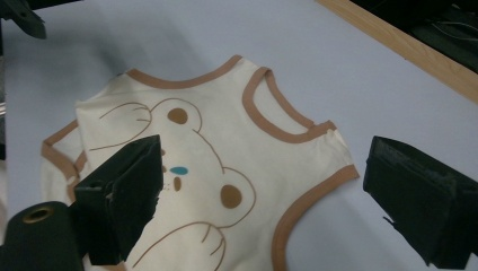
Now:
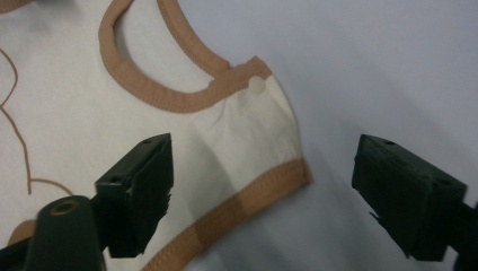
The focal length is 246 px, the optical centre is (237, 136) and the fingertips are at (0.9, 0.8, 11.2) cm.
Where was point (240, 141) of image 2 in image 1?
[326, 156]
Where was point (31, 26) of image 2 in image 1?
[203, 95]
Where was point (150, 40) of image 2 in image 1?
[270, 108]
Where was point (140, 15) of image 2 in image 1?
[261, 95]
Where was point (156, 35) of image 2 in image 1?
[272, 106]
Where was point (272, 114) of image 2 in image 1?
[339, 146]
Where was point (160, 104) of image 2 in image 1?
[282, 138]
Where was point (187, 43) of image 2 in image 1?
[290, 111]
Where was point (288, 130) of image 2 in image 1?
[347, 152]
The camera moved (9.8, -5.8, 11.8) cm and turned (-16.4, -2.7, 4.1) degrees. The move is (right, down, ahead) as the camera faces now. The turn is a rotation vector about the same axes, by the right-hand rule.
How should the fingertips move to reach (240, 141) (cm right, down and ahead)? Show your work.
In image 1: (326, 156)
Lens distortion: small
Corrected for the turn = (326, 156) rotated by (16.4, 2.7, -4.1) degrees = (340, 77)
Disparity in x = 340 - 240 = 100 px
Pixels from centre = 340 - 237 = 103 px
Depth = (focal length * move right - pixels from centre * move ahead) / disparity = (246 * 9.8 - 103 * 11.8) / 100 = (2410.8 - 1215.4) / 100 = 1195.4 / 100 = 12.0 cm
Right of the camera = (x - centre x) * depth / focal length = (240 - 237) * 12.0 / 246 = 0.1 cm
Down from the camera = (y - centre y) * depth / focal length = (141 - 136) * 12.0 / 246 = 0.2 cm
Offset = (right, down, depth) - fingertips = (0.1, 0.2, 12.0) - (0.9, 0.8, 11.2) = (-0.8, -0.6, 0.8) cm
Would closing now pinch that exact spot? maybe
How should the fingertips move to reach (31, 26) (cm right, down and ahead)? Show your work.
In image 1: (203, 95)
Lens distortion: small
Corrected for the turn = (203, 95) rotated by (16.4, 2.7, -4.1) degrees = (206, 20)
Disparity in x = 206 - 31 = 175 px
Pixels from centre = 206 - 237 = -31 px
Depth = (focal length * move right - pixels from centre * move ahead) / disparity = (246 * 9.8 - (-31) * 11.8) / 175 = (2410.8 - (-365.8)) / 175 = 2776.6 / 175 = 15.9 cm
Right of the camera ~ -13.5 cm
Down from the camera ~ -7.1 cm
Offset = (right, down, depth) - fingertips = (-13.5, -7.1, 15.9) - (0.9, 0.8, 11.2) = (-14.4, -7.9, 4.7) cm
Would closing now pinch that exact spot? no
